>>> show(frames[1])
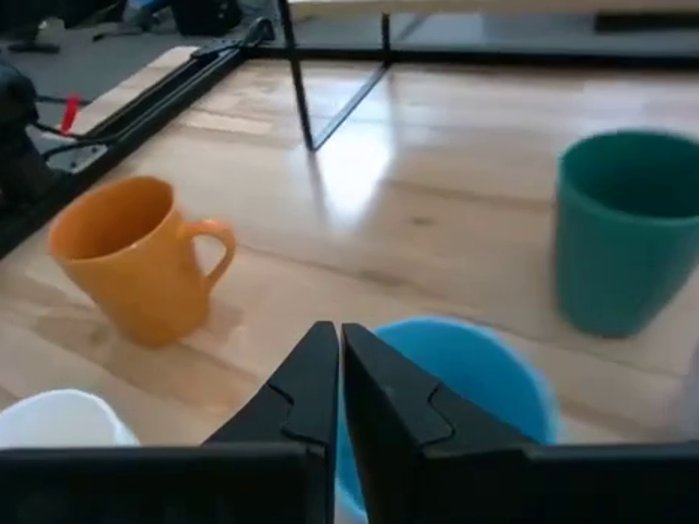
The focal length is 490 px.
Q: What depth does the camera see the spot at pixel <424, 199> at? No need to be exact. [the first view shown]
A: 17 in
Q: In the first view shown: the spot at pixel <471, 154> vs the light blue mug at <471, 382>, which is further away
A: The spot at pixel <471, 154>
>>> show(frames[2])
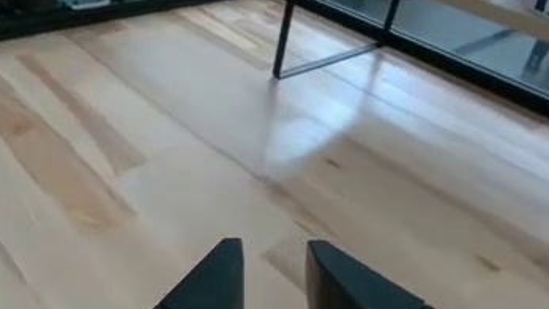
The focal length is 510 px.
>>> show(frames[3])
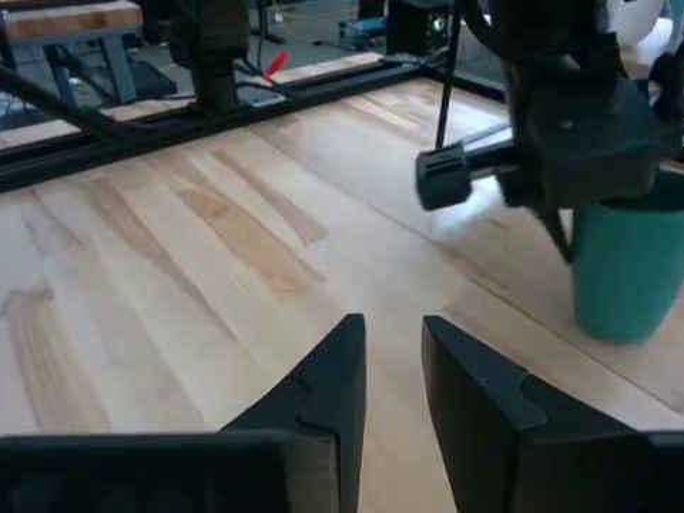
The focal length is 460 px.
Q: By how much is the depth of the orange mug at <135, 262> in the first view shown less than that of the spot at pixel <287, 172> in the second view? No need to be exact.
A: 6 in
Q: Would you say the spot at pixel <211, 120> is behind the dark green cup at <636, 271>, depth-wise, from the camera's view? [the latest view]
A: Yes
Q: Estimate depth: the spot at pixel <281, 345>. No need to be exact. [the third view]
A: 13 in
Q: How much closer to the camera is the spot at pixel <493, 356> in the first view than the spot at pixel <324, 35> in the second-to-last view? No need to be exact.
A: 20 in
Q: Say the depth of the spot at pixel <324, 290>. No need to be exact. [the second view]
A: 4 in
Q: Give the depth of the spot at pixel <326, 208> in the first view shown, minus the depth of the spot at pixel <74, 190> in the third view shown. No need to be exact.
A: -3 in
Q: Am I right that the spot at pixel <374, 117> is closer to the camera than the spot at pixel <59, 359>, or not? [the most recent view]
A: No
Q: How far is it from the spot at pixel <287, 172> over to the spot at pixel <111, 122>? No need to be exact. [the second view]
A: 6 in
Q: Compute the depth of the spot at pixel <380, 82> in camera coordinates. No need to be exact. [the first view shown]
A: 23 in
